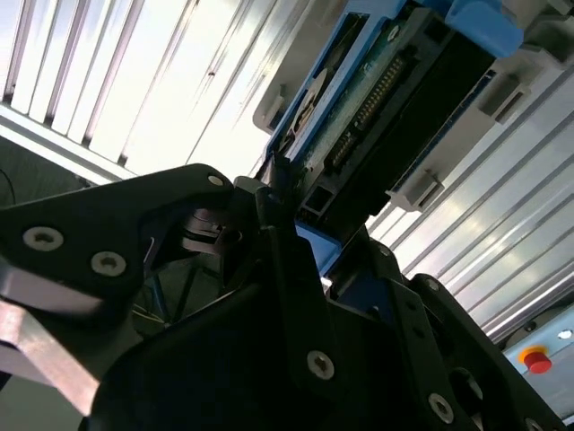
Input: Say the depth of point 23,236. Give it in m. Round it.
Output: 0.07m
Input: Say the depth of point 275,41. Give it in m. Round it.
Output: 0.32m
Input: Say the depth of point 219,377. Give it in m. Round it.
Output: 0.06m
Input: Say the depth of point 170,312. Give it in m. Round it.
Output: 1.38m
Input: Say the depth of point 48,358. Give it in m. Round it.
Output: 0.07m
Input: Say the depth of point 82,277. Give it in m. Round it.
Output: 0.07m
